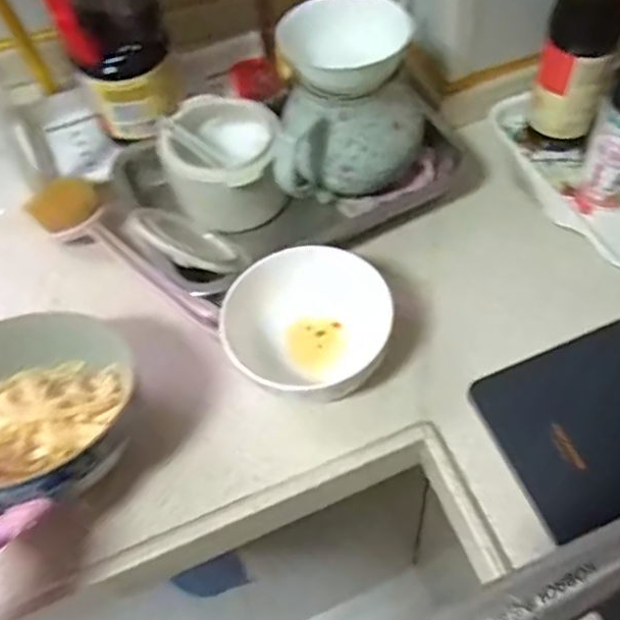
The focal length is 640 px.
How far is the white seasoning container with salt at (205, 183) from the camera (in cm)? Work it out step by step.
Edges: (222, 96), (222, 233)
Real size ≈ 13.2 cm
Size in pixels = 233 − 96 = 137 px
Distance = focal length × real size / size in pixels = 640 × 13.2 / 137 = 61.7 cm
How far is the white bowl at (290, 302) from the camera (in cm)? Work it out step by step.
Edges: (219, 323), (394, 323)
Real size ≈ 14.4 cm
Size in pixels = 394 − 219 = 175 px
Distance = focal length × real size / size in pixels = 640 × 14.4 / 175 = 52.7 cm
